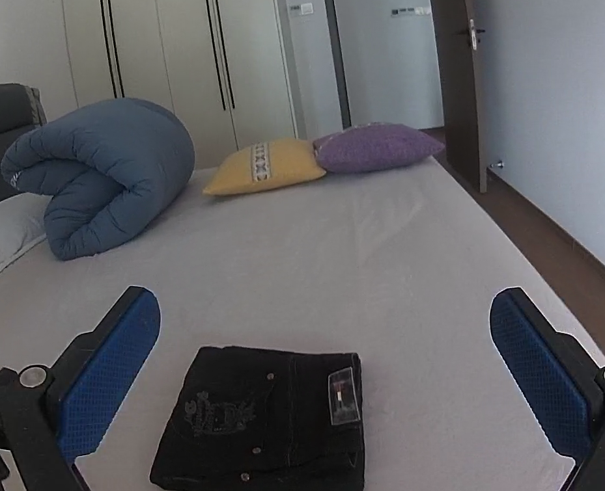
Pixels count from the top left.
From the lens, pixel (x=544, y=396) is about 8.5 centimeters away.
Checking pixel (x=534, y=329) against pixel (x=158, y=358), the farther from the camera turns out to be pixel (x=158, y=358).
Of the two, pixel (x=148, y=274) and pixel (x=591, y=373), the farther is pixel (x=148, y=274).
